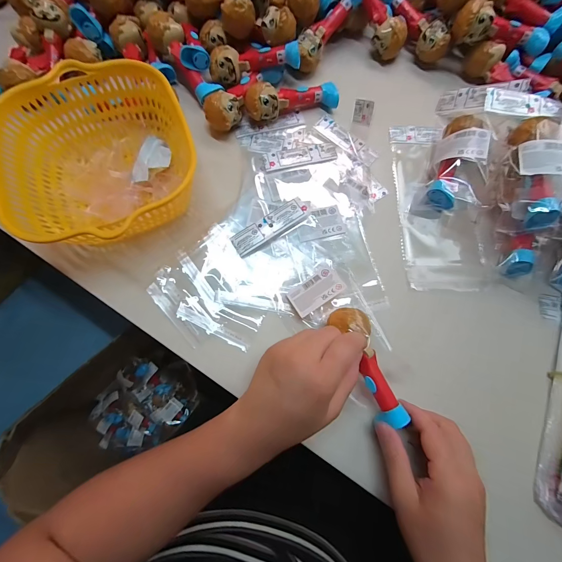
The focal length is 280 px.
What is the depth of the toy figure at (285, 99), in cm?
37.7
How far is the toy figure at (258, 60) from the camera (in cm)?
37.8
